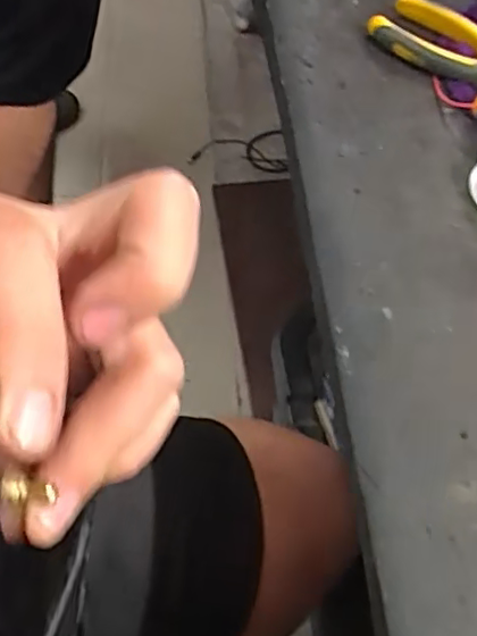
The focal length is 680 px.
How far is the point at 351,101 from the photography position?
0.460 metres

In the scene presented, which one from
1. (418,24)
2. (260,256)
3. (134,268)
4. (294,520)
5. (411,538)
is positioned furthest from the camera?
(260,256)

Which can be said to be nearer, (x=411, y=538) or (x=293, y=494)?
(x=411, y=538)

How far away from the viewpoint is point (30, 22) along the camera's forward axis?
0.823 metres

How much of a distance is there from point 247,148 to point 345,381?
1130 millimetres

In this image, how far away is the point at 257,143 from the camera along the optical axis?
4.732 feet

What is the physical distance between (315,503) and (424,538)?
24.8 cm

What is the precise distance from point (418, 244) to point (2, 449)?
0.999 ft

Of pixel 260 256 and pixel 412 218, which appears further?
pixel 260 256

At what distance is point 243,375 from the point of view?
1.199 meters

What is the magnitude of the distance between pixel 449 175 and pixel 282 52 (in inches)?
6.17

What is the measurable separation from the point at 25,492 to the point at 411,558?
0.206m

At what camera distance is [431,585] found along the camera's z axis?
31.3 centimetres

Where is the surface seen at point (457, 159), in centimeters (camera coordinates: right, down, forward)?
(14.2, -10.4, 43.7)

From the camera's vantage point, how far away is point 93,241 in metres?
0.197

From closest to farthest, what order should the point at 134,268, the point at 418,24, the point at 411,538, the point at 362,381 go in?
the point at 134,268, the point at 411,538, the point at 362,381, the point at 418,24

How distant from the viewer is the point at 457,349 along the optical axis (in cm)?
37.2

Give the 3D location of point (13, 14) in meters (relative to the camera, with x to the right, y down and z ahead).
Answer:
(-0.284, -0.382, 0.820)

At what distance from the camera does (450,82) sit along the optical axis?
475mm

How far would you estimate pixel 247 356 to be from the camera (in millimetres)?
1201

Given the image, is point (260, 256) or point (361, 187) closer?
point (361, 187)

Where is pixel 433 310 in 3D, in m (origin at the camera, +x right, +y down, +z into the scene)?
(0.109, -0.005, 0.386)
